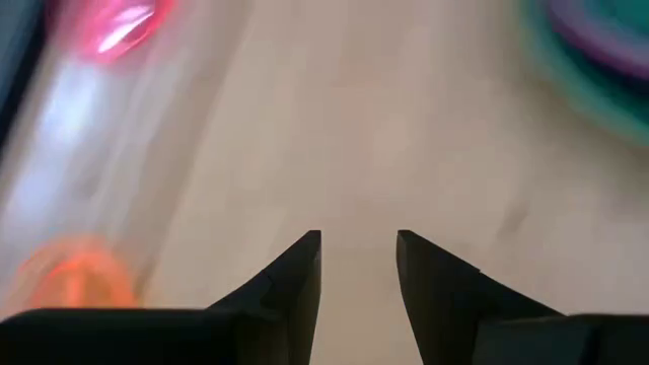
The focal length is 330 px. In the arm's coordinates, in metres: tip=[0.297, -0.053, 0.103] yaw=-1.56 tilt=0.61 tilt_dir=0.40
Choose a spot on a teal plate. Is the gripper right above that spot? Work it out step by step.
Teal plate: at (616, 106)
Spot straight below the gripper: (388, 249)
Offset right in the image ≈ 0.122 m
Offset up in the image ≈ 0.070 m
Image right, in the arm's axes = (cos(yaw), sin(yaw)) = (cos(-1.56), sin(-1.56)) = (0.011, -1.000)
Image up, in the arm's axes = (-sin(yaw), cos(yaw)) = (1.000, 0.011)
Move = offset right * image right + offset up * image up = 0.122 * (0.011, -1.000) + 0.070 * (1.000, 0.011) = (0.071, -0.121) m
New position = tip + move = (0.297, -0.053) + (0.071, -0.121) = (0.368, -0.174) m
Length of the move = sqrt(0.071^2 + (-0.121)^2) = 0.140 m
Lined up (within 0.02 m)? 0.140 >= 0.02, so no
